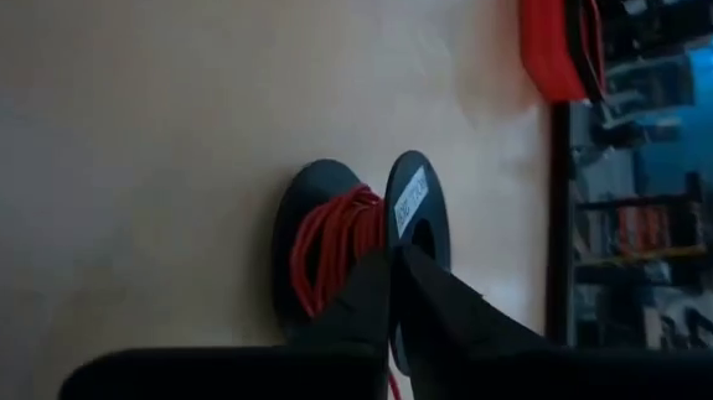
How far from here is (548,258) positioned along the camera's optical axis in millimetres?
361

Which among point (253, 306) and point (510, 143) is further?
point (510, 143)

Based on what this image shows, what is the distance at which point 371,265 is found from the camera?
3.56 inches

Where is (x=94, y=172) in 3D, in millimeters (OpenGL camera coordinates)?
(-56, 6, -86)

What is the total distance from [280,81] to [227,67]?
0.020m

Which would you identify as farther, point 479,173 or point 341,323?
point 479,173

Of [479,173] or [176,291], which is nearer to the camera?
[176,291]

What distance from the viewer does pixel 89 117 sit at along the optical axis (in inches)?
3.37

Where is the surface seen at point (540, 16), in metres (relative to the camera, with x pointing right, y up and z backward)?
(0.167, 0.167, -0.363)

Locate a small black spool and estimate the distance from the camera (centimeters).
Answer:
[416, 204], 12.4 centimeters

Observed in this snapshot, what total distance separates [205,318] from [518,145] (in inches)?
11.19

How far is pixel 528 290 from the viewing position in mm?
309

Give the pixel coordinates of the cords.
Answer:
(324, 248)

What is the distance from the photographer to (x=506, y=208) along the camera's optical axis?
11.22 inches

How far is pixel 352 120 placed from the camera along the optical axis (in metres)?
0.157

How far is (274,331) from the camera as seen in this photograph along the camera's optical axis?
0.398 feet

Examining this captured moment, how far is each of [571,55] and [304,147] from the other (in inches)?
12.51

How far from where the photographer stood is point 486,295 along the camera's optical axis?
0.246m

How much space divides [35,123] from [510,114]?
29.9 centimetres
